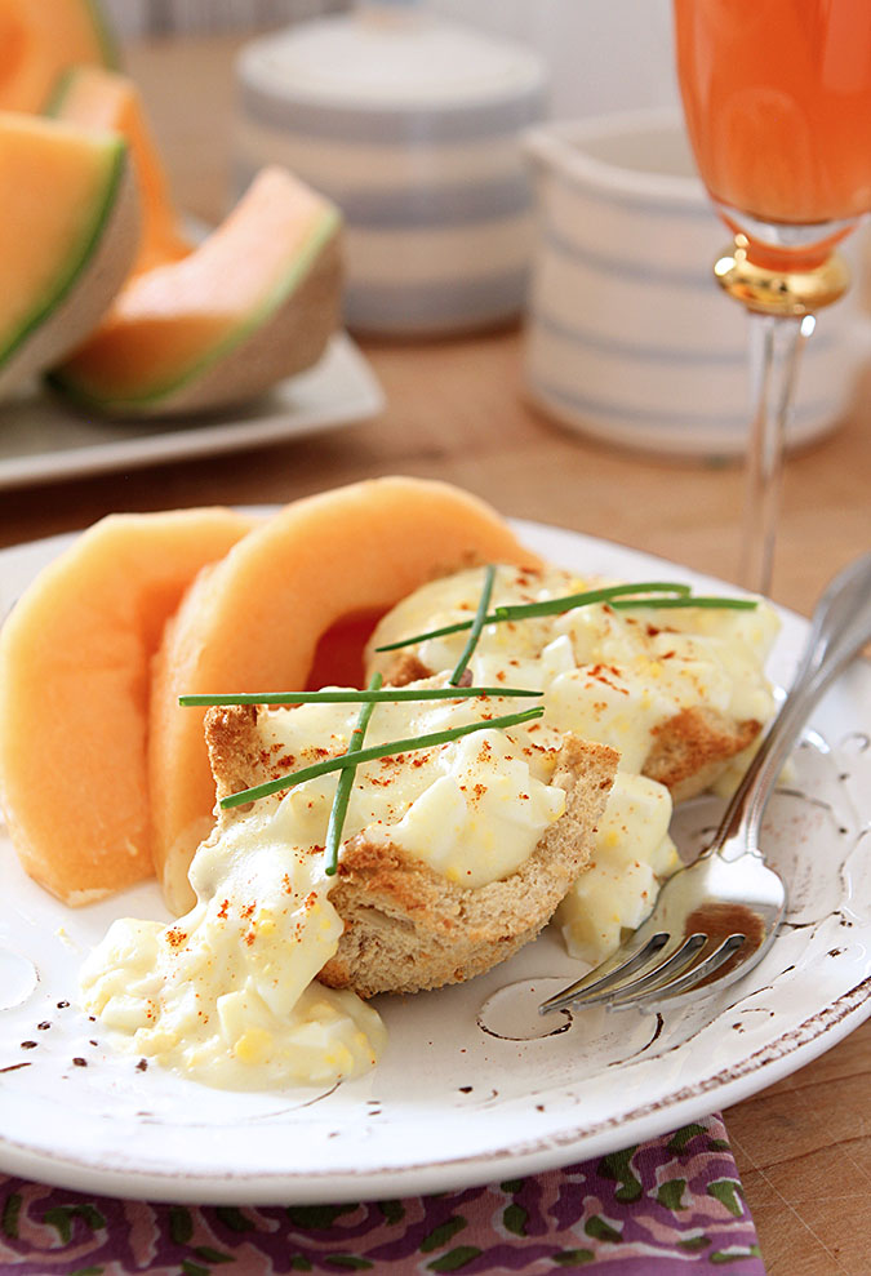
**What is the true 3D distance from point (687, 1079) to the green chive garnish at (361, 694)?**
3.8 in.

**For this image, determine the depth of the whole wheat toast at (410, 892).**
16.5 in.

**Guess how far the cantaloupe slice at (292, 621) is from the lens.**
19.8 in.

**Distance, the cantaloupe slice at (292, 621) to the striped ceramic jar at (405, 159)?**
12.3 in.

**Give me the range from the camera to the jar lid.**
31.1 in.

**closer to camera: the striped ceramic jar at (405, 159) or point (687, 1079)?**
Point (687, 1079).

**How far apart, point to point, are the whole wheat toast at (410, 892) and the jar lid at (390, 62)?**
17.4 in.

